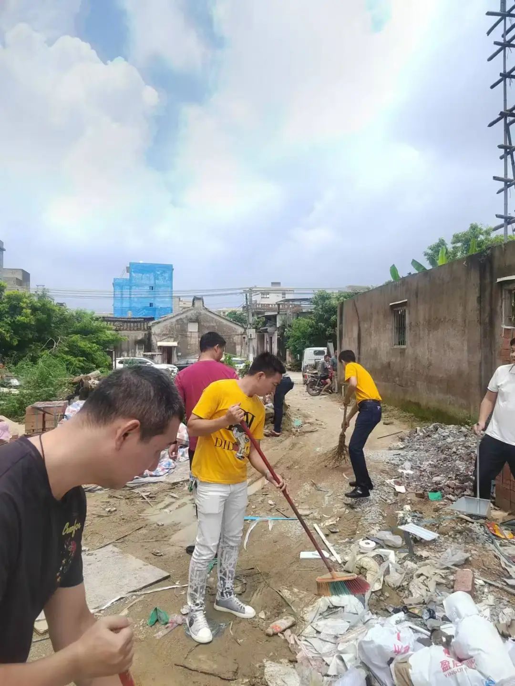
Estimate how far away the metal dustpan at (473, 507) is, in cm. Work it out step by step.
Edges: (450, 505), (490, 512)
Physical size ≈ 36.7 cm
Size in pixels = √((490 − 450)² + (512 − 505)²) = 41 px
Focal length ≈ 420 px
Depth = focal length × physical size / size in pixels = 420 × 36.7 / 41 = 376.0 cm
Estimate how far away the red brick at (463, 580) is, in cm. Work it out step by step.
Edges: (467, 568), (467, 593)
Physical size ≈ 17.1 cm
Size in pixels = 593 − 568 = 25 px
Depth = focal length × physical size / size in pixels = 420 × 17.1 / 25 = 287.3 cm
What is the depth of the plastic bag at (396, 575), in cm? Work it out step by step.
Edges: (397, 563), (390, 587)
Physical size ≈ 18.4 cm
Size in pixels = √((397 − 390)² + (587 − 563)²) = 25 px
Depth = focal length × physical size / size in pixels = 420 × 18.4 / 25 = 309.1 cm
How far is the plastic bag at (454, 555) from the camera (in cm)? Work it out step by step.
Edges: (440, 555), (470, 555)
Physical size ≈ 23.4 cm
Size in pixels = 470 − 440 = 30 px
Depth = focal length × physical size / size in pixels = 420 × 23.4 / 30 = 327.6 cm
